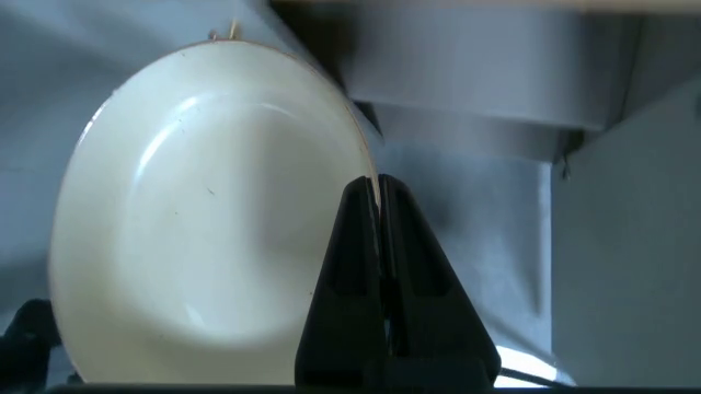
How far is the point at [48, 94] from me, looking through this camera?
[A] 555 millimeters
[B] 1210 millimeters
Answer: [A]
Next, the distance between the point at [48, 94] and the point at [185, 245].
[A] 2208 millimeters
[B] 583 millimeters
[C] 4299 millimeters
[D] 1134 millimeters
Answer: [B]
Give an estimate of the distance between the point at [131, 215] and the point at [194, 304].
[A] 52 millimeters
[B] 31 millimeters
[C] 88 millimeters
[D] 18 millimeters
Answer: [A]
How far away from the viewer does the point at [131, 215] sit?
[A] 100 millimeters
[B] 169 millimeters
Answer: [B]
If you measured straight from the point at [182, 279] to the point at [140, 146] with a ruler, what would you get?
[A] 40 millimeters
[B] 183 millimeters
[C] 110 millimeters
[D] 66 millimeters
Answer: [D]
